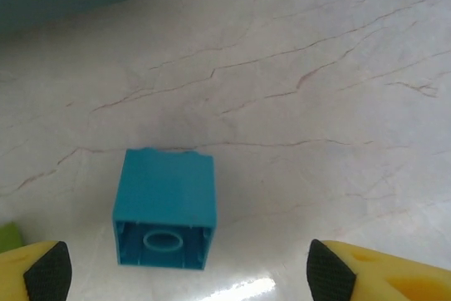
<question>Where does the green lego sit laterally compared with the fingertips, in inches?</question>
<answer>In the left-right direction, the green lego is displaced from the claw by 2.6 in left.</answer>
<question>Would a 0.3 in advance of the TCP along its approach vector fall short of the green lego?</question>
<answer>yes</answer>
